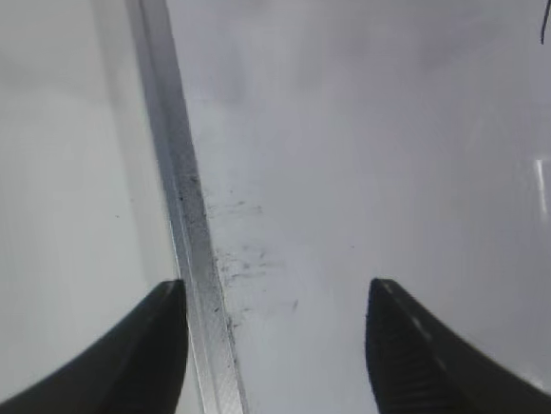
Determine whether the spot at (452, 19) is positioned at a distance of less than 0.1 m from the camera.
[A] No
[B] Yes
A
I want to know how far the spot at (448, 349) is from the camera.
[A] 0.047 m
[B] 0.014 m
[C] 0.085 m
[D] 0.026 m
C
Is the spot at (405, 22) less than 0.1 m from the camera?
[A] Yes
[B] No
B
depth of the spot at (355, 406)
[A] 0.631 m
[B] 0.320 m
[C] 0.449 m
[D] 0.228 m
D
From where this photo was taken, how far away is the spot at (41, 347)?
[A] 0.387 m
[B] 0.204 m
B
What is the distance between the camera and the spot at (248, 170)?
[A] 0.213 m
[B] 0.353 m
A
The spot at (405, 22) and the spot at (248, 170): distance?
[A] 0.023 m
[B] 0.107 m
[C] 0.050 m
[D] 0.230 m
B
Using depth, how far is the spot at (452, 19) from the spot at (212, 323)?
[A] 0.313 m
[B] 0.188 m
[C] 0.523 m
B
